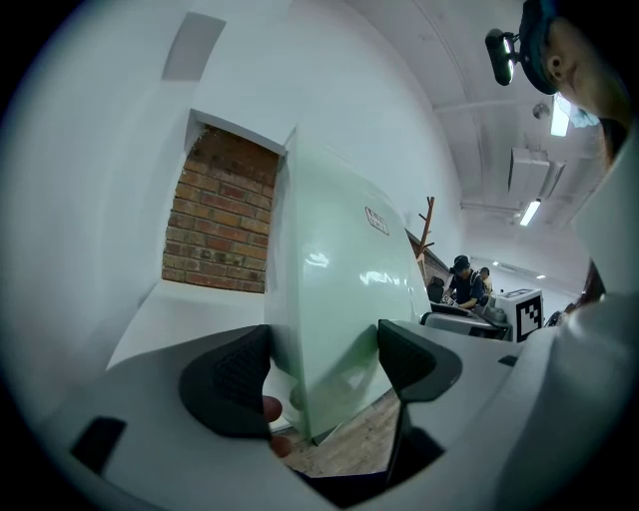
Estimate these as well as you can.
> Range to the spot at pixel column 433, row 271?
~2.264 m.
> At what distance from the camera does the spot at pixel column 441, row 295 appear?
~2.211 m.
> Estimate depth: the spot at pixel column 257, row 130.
~0.432 m.
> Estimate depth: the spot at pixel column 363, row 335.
~0.096 m.
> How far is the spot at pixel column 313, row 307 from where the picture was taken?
~0.084 m.
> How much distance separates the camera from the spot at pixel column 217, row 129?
~0.455 m.
